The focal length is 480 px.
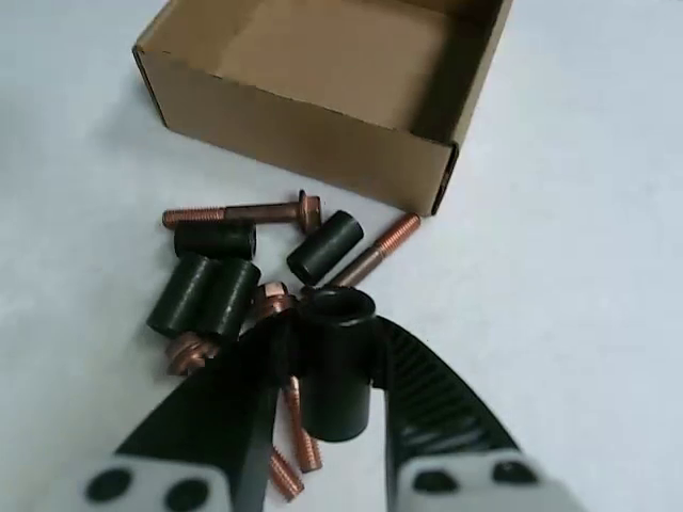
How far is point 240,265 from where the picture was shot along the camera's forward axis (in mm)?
205

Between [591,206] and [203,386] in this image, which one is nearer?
[203,386]

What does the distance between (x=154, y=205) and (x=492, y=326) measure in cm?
16.8

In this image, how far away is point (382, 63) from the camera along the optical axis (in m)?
0.286

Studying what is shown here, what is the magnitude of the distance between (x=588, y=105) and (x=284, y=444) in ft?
0.800

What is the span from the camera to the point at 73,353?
19.8 centimetres

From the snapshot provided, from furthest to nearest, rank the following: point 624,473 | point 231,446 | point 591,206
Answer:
point 591,206, point 624,473, point 231,446

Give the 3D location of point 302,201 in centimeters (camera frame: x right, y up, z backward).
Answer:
(-2.2, 2.6, -22.5)

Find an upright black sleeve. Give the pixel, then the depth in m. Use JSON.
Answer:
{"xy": [338, 368], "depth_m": 0.125}

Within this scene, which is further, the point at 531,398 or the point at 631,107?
the point at 631,107

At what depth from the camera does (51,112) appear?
25.7cm

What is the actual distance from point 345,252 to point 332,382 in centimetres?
9.8

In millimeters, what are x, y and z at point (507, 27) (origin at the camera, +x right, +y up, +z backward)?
(98, 144, -303)

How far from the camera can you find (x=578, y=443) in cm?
19.3

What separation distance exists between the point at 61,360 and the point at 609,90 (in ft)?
1.034

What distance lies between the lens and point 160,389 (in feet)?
0.636

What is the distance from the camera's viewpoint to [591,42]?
300 mm

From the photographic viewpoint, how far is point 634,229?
0.240 m
